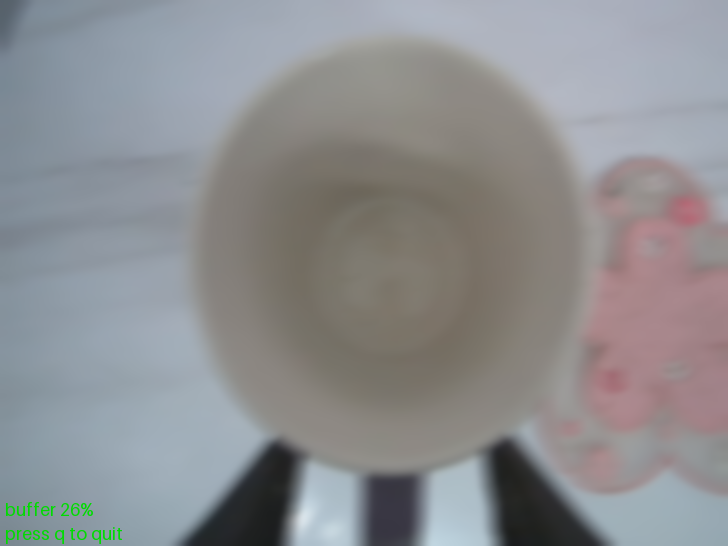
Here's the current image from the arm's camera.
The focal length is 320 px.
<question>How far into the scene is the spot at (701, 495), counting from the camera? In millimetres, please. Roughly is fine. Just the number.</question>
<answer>139</answer>
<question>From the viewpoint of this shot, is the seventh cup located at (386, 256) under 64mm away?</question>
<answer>no</answer>
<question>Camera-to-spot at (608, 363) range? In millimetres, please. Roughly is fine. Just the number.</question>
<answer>145</answer>
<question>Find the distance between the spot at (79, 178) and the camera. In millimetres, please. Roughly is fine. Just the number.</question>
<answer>175</answer>
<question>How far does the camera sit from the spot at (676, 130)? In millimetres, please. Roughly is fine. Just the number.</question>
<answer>152</answer>
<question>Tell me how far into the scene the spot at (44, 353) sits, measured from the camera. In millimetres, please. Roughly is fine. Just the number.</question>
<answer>169</answer>
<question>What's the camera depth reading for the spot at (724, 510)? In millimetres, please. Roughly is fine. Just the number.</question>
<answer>138</answer>
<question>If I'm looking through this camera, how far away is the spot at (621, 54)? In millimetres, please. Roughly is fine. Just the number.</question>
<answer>157</answer>
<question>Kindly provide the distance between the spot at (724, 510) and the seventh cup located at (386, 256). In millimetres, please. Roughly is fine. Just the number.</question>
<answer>195</answer>
